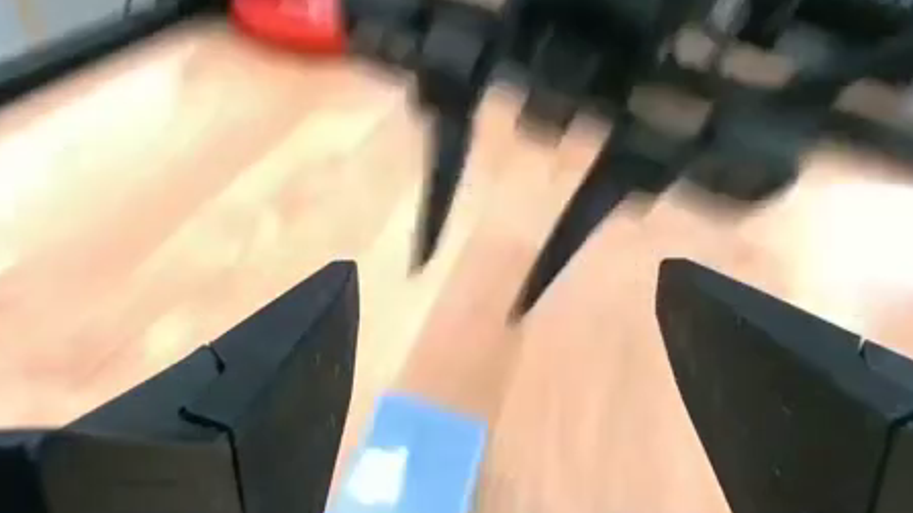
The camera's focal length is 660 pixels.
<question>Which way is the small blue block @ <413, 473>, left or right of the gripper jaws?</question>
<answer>left</answer>
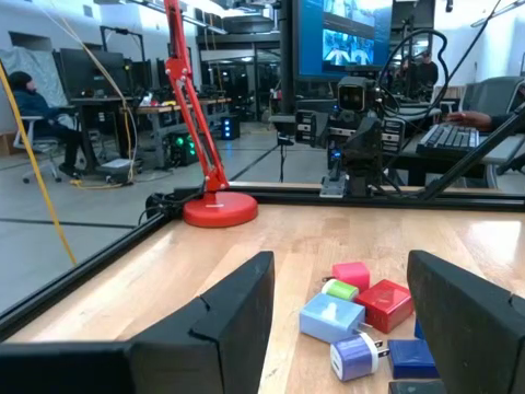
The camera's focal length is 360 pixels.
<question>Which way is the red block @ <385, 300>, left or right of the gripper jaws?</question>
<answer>right</answer>
